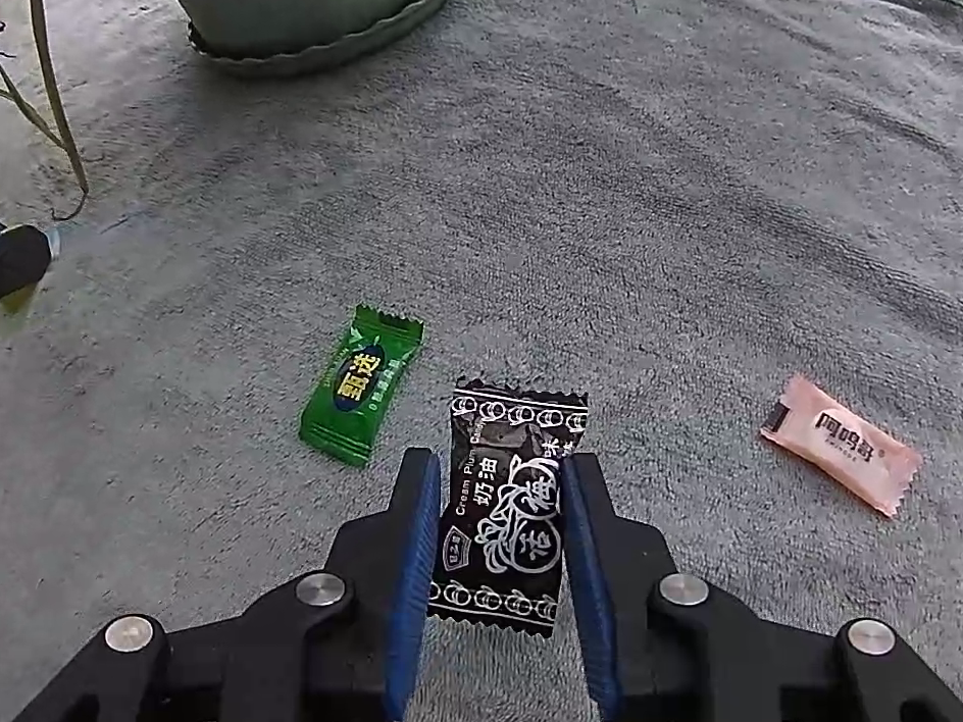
1. A person facing toward the camera: which side of the green candy at (344, 414) is the black plum-candy packet at (497, 570) on for them, left or right?
left
2. Sweeping across the picture rightward, which of the black plum-candy packet at (497, 570) or the green candy at (344, 414) gets touched last?
the black plum-candy packet
3. Looking at a transparency of this image from its reverse side, is the pink packet at (808, 423) to the right or left?
left
